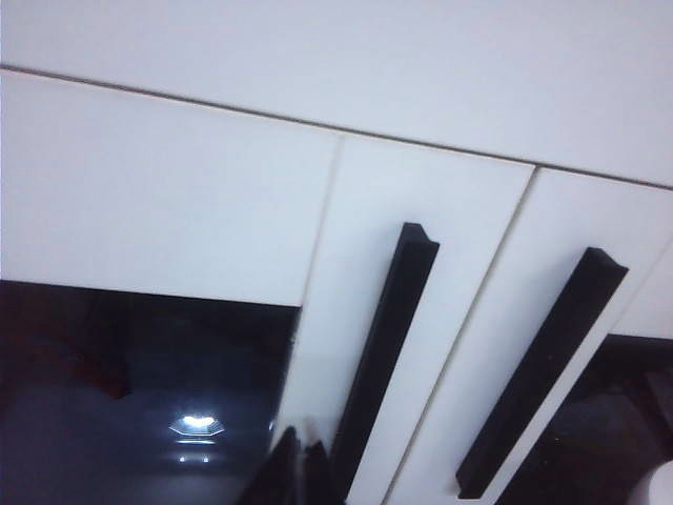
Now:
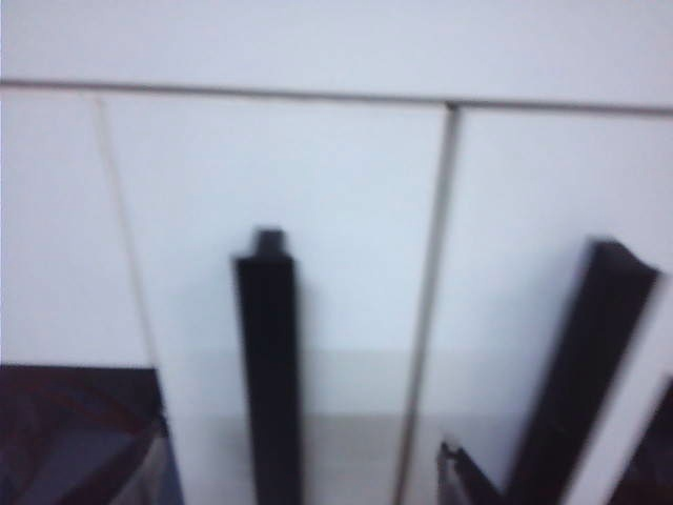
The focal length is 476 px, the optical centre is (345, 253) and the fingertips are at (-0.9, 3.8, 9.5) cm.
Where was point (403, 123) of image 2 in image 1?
[509, 172]
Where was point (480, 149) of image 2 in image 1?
[544, 192]
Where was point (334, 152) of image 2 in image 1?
[466, 182]
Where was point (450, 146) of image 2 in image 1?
[528, 189]
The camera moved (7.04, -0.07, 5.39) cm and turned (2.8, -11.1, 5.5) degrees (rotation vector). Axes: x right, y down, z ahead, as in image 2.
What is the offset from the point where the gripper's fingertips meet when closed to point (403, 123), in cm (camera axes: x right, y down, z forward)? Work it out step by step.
Match in image 1: (509, 172)
Lens distortion: small
With the camera's turn undone = (509, 172) rotated by (-2.8, 11.1, -5.5) degrees = (610, 168)
Disparity in x = 610 - 403 = 207 px
Pixels from centre = 610 - 345 = 265 px
Depth = (focal length · move right - pixels from centre · move ahead) / disparity = (476 · 7.04 - 265 · 5.39) / 207 = (3351.04 - 1428.35) / 207 = 1922.69 / 207 = 9.3 cm
Right of the camera = (x - centre x) · depth / focal length = (403 - 345) · 9.3 / 476 = 1.1 cm
Down from the camera = (y - centre y) · depth / focal length = (123 - 253) · 9.3 / 476 = -2.5 cm
Offset = (right, down, depth) - fingertips = (1.1, -2.5, 9.3) - (-0.9, 3.8, 9.5) = (2.0, -6.3, -0.2) cm
Between the fingers? no
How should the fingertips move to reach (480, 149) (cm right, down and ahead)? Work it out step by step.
Match in image 1: (544, 192)
Lens distortion: small
With the camera's turn undone = (544, 192) rotated by (-2.8, 11.1, -5.5) degrees = (655, 185)
Disparity in x = 655 - 480 = 175 px
Pixels from centre = 655 - 345 = 310 px
Depth = (focal length · move right - pixels from centre · move ahead) / disparity = (476 · 7.04 - 310 · 5.39) / 175 = (3351.04 - 1670.9) / 175 = 1680.14 / 175 = 9.6 cm
Right of the camera = (x - centre x) · depth / focal length = (480 - 345) · 9.6 / 476 = 2.7 cm
Down from the camera = (y - centre y) · depth / focal length = (149 - 253) · 9.6 / 476 = -2.1 cm
Offset = (right, down, depth) - fingertips = (2.7, -2.1, 9.6) - (-0.9, 3.8, 9.5) = (3.6, -5.9, 0.1) cm
Between the fingers? no
